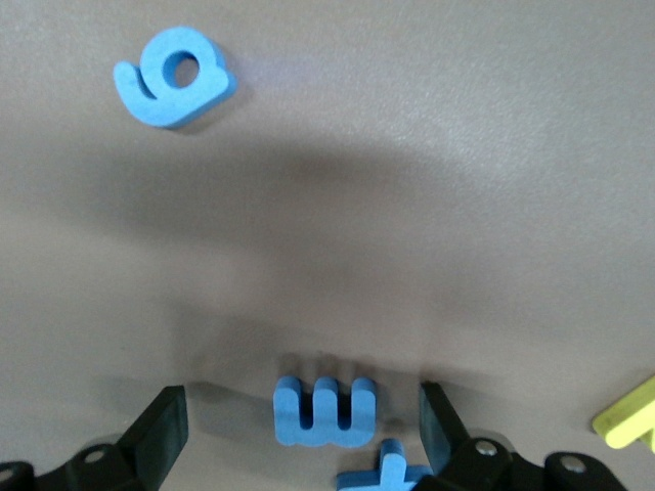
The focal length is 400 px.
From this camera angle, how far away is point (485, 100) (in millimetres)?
120

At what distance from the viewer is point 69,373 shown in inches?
5.85

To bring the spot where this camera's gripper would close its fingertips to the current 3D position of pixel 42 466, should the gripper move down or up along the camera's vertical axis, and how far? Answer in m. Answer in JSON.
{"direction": "down", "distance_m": 0.029}

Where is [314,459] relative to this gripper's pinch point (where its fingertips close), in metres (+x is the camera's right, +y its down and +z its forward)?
(0.005, 0.022, -0.012)

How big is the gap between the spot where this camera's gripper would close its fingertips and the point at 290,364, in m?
0.027

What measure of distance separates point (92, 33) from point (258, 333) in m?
0.110

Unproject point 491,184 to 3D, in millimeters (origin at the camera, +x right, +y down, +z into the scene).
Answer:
(51, -20, 125)

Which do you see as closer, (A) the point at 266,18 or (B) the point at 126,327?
(A) the point at 266,18

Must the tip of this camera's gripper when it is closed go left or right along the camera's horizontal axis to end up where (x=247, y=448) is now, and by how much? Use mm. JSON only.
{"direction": "left", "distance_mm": 21}

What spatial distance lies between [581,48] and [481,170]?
4.4 centimetres

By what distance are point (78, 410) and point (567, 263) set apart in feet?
0.612

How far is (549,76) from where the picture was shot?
11.7 centimetres

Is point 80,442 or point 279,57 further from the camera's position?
point 80,442

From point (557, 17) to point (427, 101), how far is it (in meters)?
0.043

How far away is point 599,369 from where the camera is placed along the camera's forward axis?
137 mm

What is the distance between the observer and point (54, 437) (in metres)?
0.155

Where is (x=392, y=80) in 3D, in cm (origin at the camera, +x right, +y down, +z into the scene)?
(1.9, -5.1, 12.0)

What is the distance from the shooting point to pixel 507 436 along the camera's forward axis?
14.5cm

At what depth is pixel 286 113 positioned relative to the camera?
4.86 inches

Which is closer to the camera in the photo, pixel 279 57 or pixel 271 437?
pixel 279 57

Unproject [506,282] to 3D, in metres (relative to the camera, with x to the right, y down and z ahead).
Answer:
(0.059, 0.012, 0.132)

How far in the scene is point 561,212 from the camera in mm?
126

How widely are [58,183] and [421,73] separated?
124mm

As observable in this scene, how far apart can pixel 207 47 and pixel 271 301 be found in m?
0.082

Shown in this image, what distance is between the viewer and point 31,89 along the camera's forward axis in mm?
126
